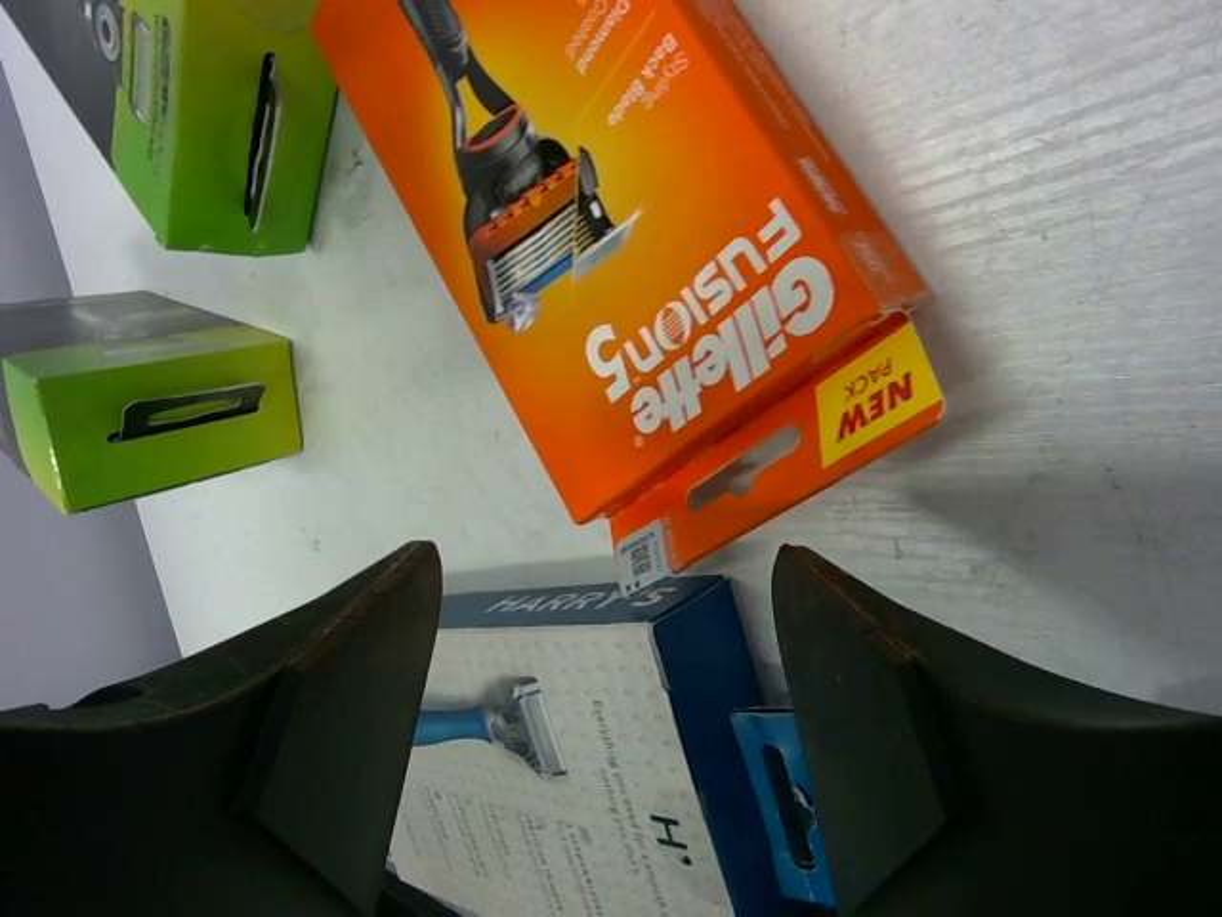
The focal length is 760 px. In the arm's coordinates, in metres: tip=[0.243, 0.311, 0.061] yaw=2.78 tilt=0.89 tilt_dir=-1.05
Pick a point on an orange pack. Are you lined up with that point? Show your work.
Orange pack: pixel (673, 272)
Going straight down, the gripper lands at: (707, 495)
Offset right in the image ≈ -0.010 m
Offset up in the image ≈ 0.050 m
Image right, in the arm's axes = (cos(yaw), sin(yaw)) = (cos(2.78), sin(2.78)) = (-0.935, 0.354)
Image up, in the arm's axes = (-sin(yaw), cos(yaw)) = (-0.354, -0.935)
Move = offset right * image right + offset up * image up = -0.010 * (-0.935, 0.354) + 0.050 * (-0.354, -0.935) = (-0.008, -0.050) m
New position = tip + move = (0.243, 0.311) + (-0.008, -0.050) = (0.235, 0.261) m
Length of the move = sqrt((-0.008)^2 + (-0.050)^2) = 0.051 m
Lined up (within 0.02 m)? 0.051 >= 0.02, so no
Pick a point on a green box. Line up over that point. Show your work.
Green box: pixel (134, 392)
Going straight down, the gripper lands at: (707, 495)
Offset right in the image ≈ -0.233 m
Offset up in the image ≈ -0.009 m (measured in the arm's xy plane; from this camera angle, the point appears above the landing spot)
Image right, in the arm's axes = (cos(yaw), sin(yaw)) = (cos(2.78), sin(2.78)) = (-0.935, 0.354)
Image up, in the arm's axes = (-sin(yaw), cos(yaw)) = (-0.354, -0.935)
Move = offset right * image right + offset up * image up = -0.233 * (-0.935, 0.354) + (-0.009) * (-0.354, -0.935) = (0.221, -0.074) m
New position = tip + move = (0.243, 0.311) + (0.221, -0.074) = (0.464, 0.237) m
Length of the move = sqrt(0.221^2 + (-0.074)^2) = 0.233 m
Lined up before the move (within 0.02 m)? 0.233 >= 0.02, so no
